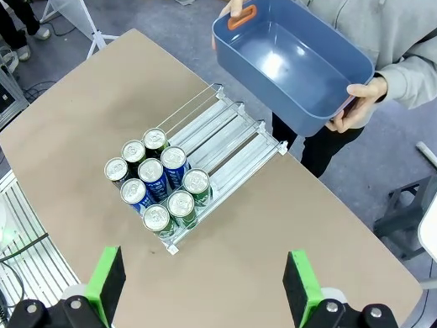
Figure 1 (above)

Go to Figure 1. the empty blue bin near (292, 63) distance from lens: 0.60 metres
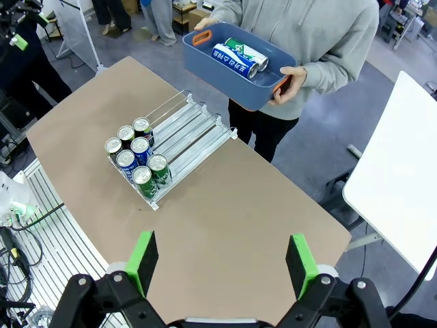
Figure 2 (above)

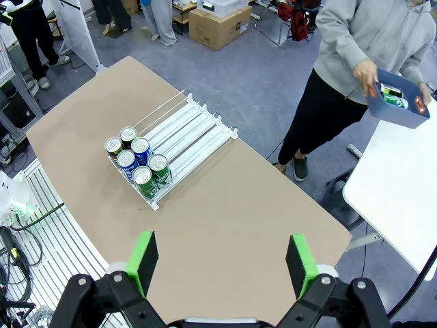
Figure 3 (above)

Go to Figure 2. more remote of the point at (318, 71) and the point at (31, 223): the point at (31, 223)
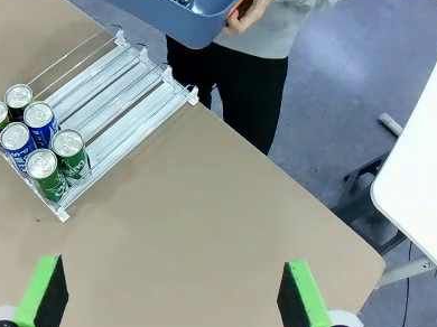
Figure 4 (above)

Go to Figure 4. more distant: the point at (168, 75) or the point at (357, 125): the point at (357, 125)
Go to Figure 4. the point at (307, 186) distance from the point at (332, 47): 0.89 metres
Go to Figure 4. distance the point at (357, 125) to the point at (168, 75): 1.44 metres
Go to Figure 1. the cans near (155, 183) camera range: 0.58 metres
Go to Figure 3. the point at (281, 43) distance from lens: 2.47 metres
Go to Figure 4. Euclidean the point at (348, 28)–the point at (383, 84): 0.42 metres
